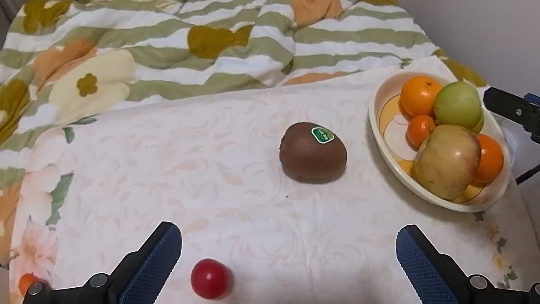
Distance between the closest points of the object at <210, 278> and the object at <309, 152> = 9.9 cm
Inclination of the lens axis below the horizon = 57°
